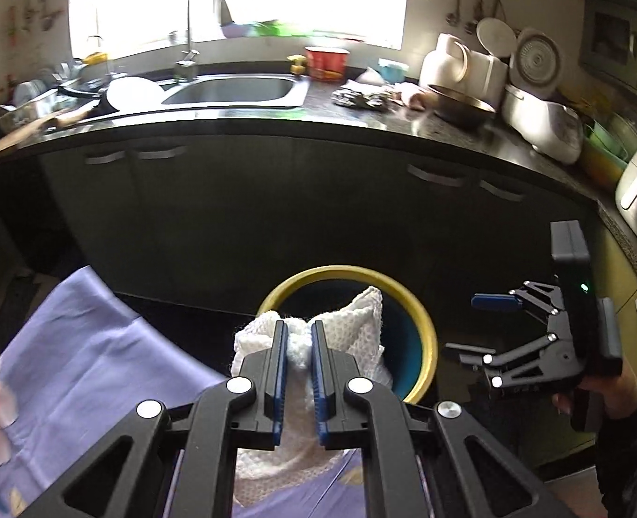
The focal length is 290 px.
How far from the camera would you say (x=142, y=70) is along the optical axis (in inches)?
32.31

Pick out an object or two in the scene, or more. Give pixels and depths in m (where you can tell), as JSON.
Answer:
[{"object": "sink", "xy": [234, 91], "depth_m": 0.791}, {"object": "purple floral cloth", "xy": [66, 351], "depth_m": 0.215}, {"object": "crumpled white paper towel", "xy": [360, 327]}]

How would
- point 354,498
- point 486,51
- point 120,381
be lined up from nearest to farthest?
point 354,498
point 120,381
point 486,51

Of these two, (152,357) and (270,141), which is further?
(270,141)

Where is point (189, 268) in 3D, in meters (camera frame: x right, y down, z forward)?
(-0.401, 0.031, 0.836)

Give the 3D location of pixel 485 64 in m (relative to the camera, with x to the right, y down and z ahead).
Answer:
(0.549, -0.615, 0.649)

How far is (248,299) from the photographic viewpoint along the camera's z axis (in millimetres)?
930

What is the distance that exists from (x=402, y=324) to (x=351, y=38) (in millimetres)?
973

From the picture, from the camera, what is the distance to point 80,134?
48.9 cm

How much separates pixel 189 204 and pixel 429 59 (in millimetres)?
869

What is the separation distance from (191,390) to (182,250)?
0.638 metres

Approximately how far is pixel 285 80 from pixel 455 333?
3.601 ft

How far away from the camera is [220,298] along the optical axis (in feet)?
3.090

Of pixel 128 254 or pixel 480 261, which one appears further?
pixel 128 254

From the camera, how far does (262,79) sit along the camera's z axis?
2.541ft

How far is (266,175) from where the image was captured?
593 mm

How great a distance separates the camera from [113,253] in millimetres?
809

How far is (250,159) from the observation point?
0.565 metres
